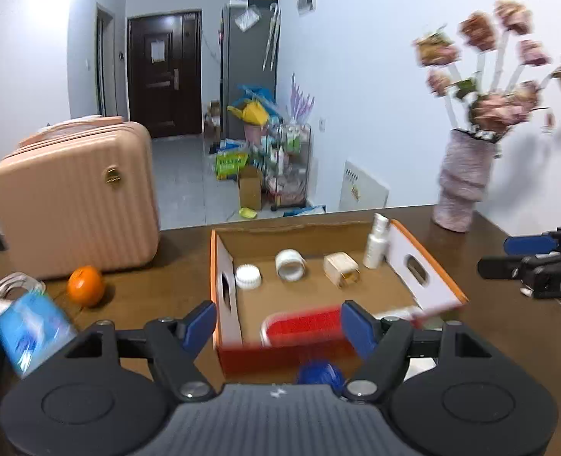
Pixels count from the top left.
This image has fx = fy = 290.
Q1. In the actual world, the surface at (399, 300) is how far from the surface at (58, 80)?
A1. approximately 2777 millimeters

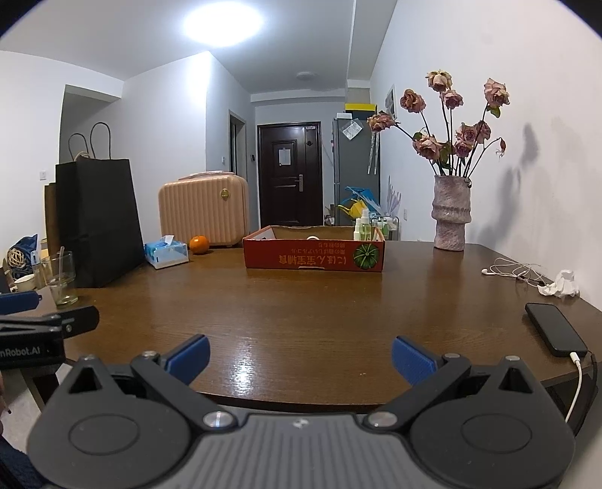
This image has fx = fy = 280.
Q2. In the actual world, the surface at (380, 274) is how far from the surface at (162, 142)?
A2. approximately 3238 millimeters

